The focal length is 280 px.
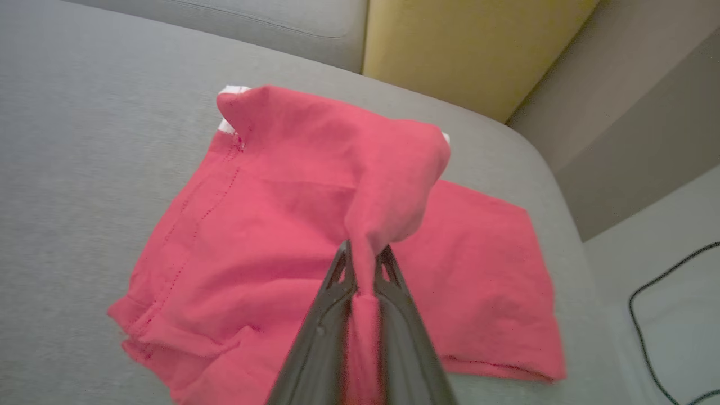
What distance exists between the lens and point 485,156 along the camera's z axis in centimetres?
35.9

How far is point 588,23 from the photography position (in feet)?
1.396

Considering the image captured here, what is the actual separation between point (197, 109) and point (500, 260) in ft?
1.026

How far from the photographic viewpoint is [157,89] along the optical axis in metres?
0.265

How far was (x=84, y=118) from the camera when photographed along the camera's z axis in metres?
0.226

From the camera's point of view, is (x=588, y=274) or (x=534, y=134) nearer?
(x=588, y=274)

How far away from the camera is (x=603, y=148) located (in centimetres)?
40.4

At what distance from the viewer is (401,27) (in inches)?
17.31

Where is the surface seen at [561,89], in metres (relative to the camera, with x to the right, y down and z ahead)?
(0.348, -0.235, 0.468)

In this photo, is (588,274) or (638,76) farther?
(638,76)

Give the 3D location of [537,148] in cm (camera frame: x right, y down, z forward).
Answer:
(32.6, -14.0, 50.4)

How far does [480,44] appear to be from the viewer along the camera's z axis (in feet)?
1.416

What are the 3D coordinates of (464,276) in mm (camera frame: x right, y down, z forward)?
(84, 42, 224)

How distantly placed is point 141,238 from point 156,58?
227mm

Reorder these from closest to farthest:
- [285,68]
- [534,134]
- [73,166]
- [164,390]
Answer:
[164,390] → [73,166] → [285,68] → [534,134]

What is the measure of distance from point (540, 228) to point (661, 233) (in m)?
0.368

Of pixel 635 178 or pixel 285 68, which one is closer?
pixel 285 68

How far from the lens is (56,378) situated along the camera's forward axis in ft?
0.483

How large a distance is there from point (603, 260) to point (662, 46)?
1.319ft

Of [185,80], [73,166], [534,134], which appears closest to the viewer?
[73,166]

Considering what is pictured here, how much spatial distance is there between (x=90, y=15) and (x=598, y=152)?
0.707 m

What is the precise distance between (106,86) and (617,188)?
2.363ft

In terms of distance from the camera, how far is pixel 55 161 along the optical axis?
0.201 meters
